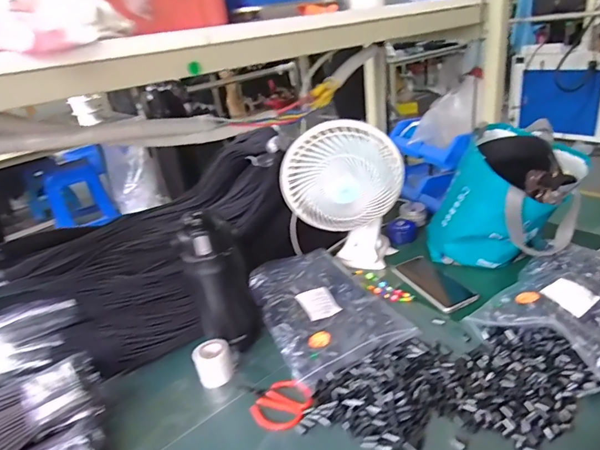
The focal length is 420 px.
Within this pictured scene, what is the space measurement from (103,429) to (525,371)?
577 mm

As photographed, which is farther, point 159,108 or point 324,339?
point 159,108

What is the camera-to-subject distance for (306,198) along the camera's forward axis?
78.2cm

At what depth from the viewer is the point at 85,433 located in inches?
21.75

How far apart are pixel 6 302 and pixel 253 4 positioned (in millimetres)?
586

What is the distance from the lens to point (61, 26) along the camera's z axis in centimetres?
40.6

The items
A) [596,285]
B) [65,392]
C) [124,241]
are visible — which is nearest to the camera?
[65,392]

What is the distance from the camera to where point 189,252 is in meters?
0.642

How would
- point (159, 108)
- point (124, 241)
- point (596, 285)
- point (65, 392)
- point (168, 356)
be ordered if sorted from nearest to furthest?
point (65, 392) → point (596, 285) → point (168, 356) → point (124, 241) → point (159, 108)

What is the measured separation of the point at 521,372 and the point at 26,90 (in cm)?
67.0

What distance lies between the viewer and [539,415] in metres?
0.502

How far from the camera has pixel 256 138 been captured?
0.966 m

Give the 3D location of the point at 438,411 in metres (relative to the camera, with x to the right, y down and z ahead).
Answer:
(0.178, 0.239, 0.537)

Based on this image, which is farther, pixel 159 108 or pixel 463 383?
pixel 159 108

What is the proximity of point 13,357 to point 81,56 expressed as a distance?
0.530 m

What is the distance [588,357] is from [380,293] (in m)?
0.342

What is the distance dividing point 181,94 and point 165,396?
1.939m

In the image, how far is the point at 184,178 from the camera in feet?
7.749

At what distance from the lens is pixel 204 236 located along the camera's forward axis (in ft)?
1.986

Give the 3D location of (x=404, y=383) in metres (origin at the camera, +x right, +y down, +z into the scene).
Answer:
(0.143, 0.216, 0.575)

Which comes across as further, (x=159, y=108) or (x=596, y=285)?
(x=159, y=108)

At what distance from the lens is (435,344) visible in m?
0.644

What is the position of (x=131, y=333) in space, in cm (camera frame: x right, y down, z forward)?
(-28.4, 18.4, 73.1)
